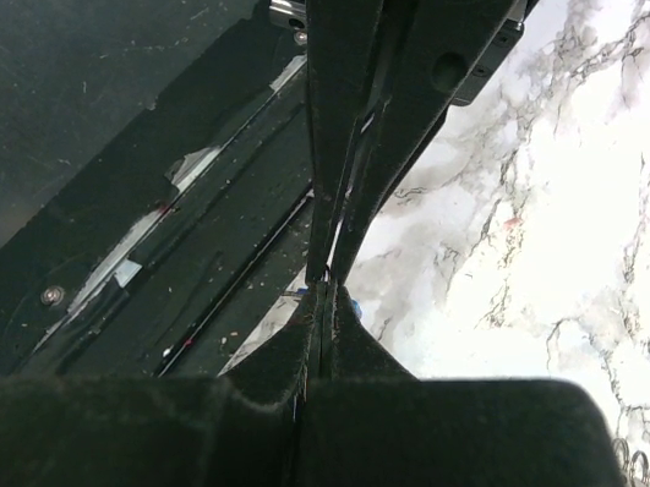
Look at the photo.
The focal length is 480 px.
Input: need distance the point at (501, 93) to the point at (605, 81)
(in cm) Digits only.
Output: 8.4
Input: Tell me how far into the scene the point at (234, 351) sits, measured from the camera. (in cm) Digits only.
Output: 28.2
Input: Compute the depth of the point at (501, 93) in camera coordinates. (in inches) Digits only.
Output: 13.5
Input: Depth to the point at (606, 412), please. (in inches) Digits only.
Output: 10.7
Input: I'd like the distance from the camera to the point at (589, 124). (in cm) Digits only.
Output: 33.6
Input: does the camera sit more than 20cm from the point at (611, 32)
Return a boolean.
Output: true
